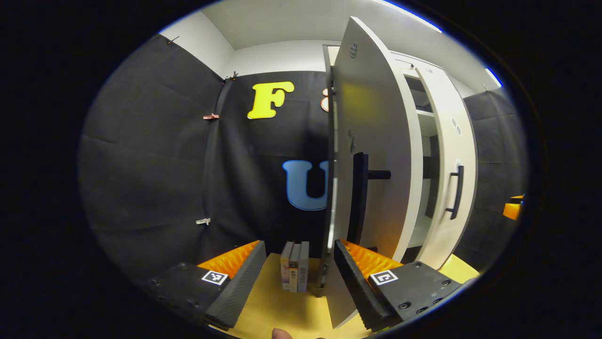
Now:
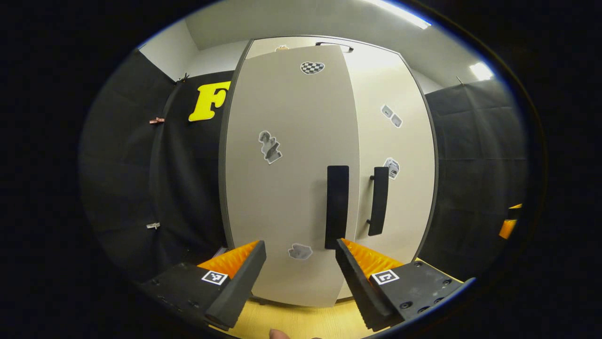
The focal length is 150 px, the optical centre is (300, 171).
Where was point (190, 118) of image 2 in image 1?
[249, 116]
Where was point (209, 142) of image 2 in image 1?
[273, 140]
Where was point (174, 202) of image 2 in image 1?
[230, 198]
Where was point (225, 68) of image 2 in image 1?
[277, 69]
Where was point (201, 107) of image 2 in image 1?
[260, 106]
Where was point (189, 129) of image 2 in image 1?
[248, 126]
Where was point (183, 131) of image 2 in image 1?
[241, 128]
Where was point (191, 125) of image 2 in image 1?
[251, 123]
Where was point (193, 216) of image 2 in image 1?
[250, 212]
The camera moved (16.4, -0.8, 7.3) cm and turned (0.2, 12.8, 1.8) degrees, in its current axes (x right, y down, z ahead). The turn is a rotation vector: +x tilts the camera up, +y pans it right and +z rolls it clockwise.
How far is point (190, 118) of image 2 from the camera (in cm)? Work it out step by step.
In image 1: (249, 116)
Lens distortion: too large to triangulate
Estimated depth ~ 70.9 cm
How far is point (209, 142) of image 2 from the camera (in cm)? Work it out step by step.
In image 1: (273, 140)
Lens distortion: too large to triangulate
Estimated depth ~ 75.5 cm
